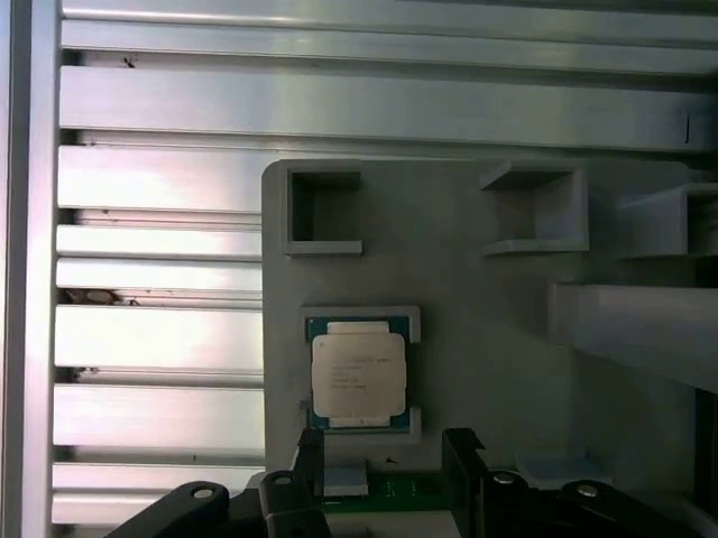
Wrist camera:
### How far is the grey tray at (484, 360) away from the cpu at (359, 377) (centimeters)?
Approximately 6.4 cm

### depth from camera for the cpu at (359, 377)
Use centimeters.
Approximately 20.3 cm

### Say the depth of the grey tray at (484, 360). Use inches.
Approximately 8.7 in

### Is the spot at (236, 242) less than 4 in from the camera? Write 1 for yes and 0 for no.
0

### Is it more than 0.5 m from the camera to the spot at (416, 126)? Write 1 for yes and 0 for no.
0

